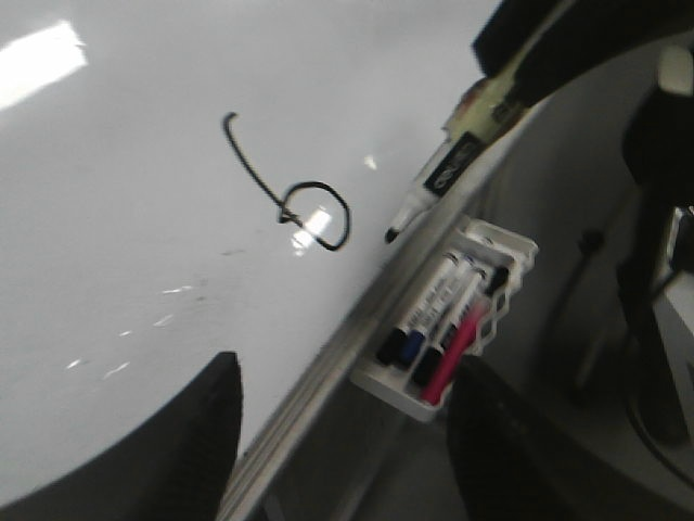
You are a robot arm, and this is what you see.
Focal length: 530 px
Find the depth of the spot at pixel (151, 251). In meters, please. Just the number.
0.236

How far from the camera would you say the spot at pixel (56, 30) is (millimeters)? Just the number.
240

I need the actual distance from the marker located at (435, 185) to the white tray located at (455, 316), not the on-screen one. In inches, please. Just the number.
11.6

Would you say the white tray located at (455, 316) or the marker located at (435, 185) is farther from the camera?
white tray

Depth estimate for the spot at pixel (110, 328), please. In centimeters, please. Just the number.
21.9

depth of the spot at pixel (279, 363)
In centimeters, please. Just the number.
25.7

